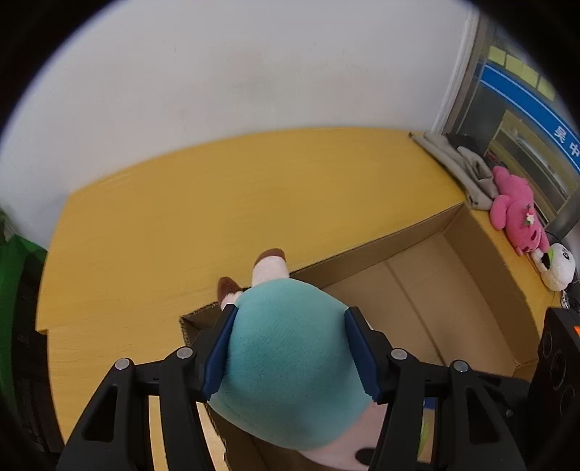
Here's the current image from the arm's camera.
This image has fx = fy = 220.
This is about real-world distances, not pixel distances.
d(the point at 196,300, the point at 181,190): 223 millimetres
d(the point at 291,372, the point at 462,206): 374 millimetres
d(the point at 230,212, the point at 440,212): 328 millimetres
viewer distance to the point at 291,372: 87 millimetres
